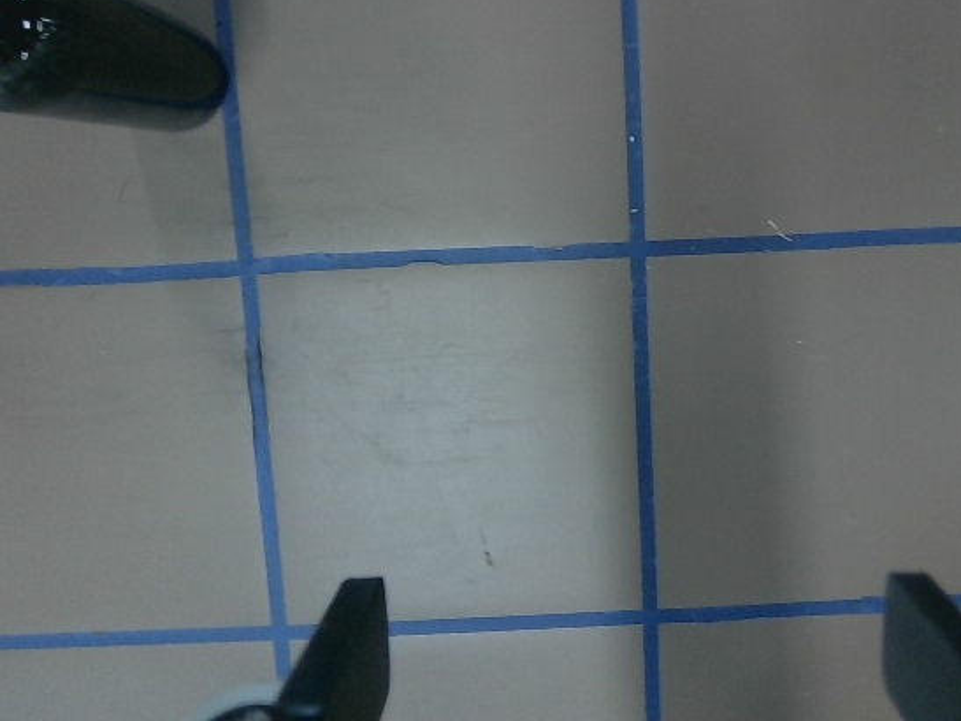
Question: does the black wine bottle fall within 0.2 m of gripper tips
Answer: No

